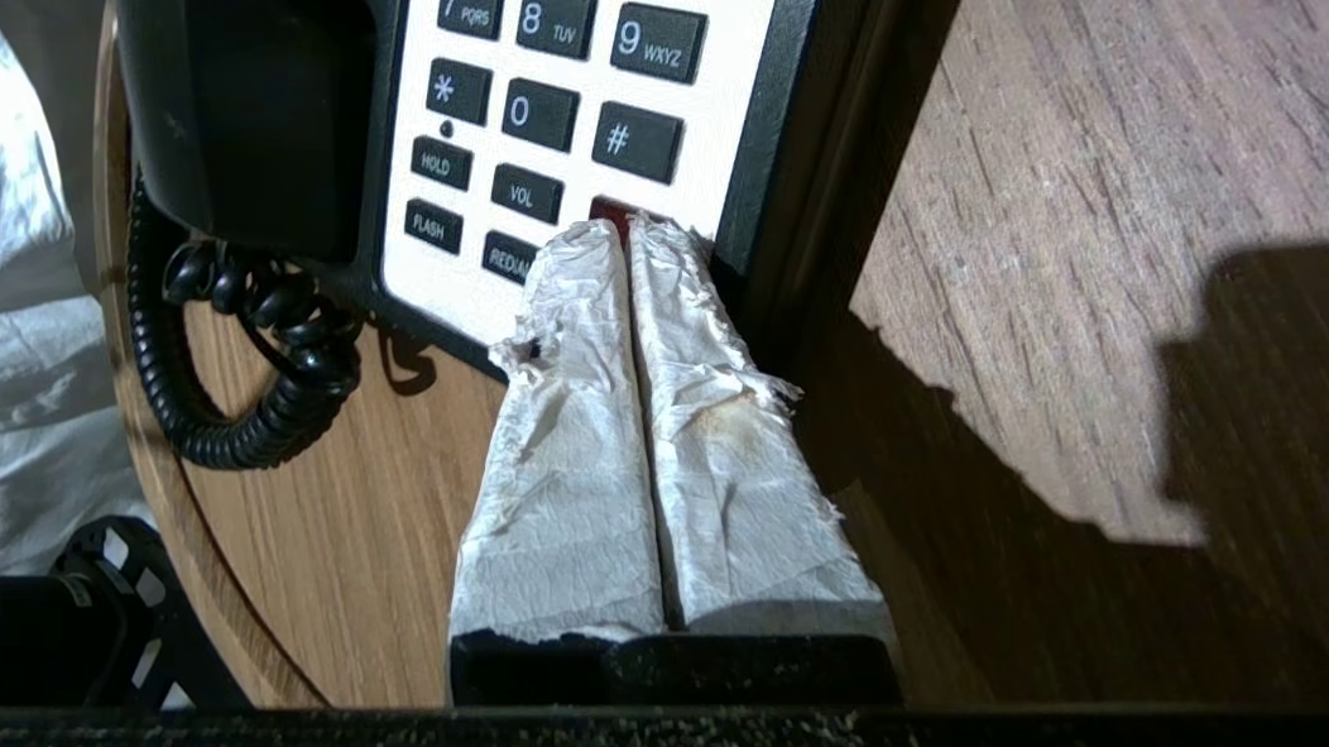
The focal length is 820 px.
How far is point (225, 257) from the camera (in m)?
0.179
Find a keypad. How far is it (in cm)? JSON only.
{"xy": [556, 12], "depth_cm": 12.9}
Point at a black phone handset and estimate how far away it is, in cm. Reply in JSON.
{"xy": [241, 15], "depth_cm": 14.5}
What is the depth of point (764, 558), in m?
0.076
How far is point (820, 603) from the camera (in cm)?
7.2
